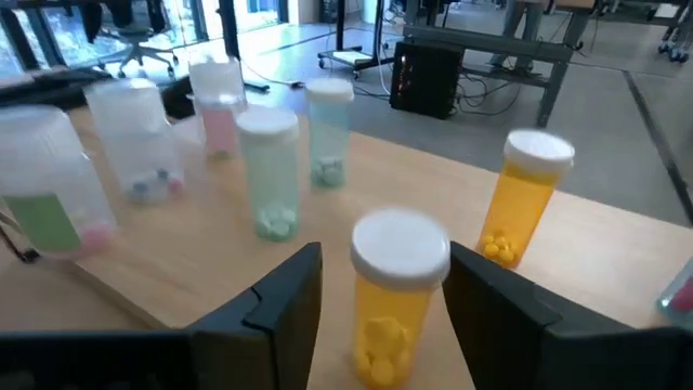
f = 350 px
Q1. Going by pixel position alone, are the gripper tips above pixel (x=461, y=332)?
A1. Yes.

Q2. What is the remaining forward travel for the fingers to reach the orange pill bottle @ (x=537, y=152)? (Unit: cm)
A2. Around 4.3 centimetres.

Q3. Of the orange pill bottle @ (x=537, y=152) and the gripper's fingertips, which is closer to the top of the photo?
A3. The orange pill bottle @ (x=537, y=152).

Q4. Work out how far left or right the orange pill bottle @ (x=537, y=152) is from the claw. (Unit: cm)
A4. 6.4 centimetres to the right.

